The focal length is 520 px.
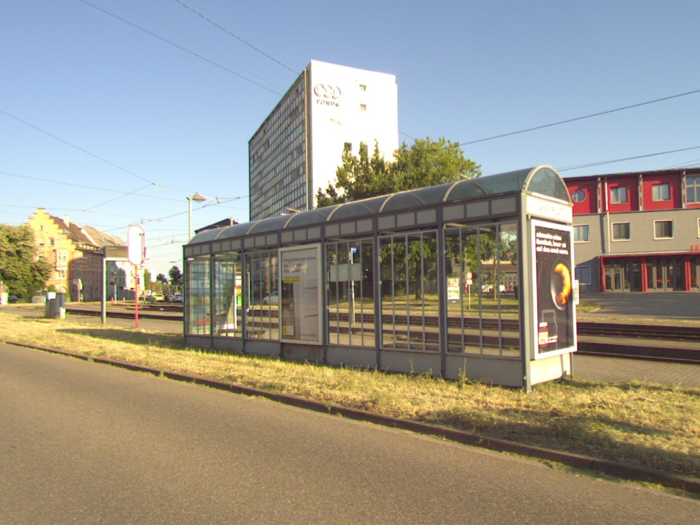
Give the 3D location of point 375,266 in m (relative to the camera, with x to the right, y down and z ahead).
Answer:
(0.45, 0.06, 8.81)

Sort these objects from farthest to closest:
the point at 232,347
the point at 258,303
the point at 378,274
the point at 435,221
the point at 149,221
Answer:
1. the point at 149,221
2. the point at 232,347
3. the point at 258,303
4. the point at 378,274
5. the point at 435,221

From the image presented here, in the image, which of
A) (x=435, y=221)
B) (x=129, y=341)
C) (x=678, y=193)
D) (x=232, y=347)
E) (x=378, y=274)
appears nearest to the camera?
(x=435, y=221)

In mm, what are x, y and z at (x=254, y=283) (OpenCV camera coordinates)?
(-2036, 440, 11640)

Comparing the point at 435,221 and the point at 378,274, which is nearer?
the point at 435,221

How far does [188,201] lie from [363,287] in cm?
1086

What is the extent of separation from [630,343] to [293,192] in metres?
70.0

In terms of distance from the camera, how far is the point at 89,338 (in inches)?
638

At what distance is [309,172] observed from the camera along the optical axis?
7422 centimetres

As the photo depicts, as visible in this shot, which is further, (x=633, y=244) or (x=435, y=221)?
(x=633, y=244)

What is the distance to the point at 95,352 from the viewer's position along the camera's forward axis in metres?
11.5

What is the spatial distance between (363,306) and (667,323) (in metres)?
15.9

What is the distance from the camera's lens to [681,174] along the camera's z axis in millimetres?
49611

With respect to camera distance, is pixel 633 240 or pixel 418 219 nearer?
pixel 418 219

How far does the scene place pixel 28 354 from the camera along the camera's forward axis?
12.1 meters

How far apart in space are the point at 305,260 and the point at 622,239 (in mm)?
50114

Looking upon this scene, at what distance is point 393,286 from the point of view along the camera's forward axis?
8565mm

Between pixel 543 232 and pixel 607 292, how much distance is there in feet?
166

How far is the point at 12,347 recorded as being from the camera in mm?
13926

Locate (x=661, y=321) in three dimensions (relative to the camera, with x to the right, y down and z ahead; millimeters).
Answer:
(12635, 2324, 20050)

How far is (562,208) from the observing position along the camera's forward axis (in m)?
7.71

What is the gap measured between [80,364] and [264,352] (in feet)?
11.0

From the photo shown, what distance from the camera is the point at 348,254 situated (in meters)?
9.35
